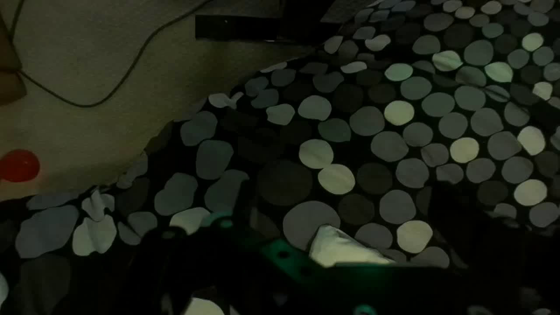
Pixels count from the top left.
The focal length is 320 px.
- What is the distance between the camera and point column 363, row 19?
- 22.6 inches
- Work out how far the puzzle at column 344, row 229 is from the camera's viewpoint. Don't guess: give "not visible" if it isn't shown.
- not visible
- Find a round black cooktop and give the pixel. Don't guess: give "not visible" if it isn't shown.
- not visible
- Find the floor and give the pixel. Don't guess: give "not visible" if it isn't shown.
- column 110, row 131
- From the camera's point of view, is point column 435, row 139 or point column 5, row 138 farther away?
- point column 5, row 138
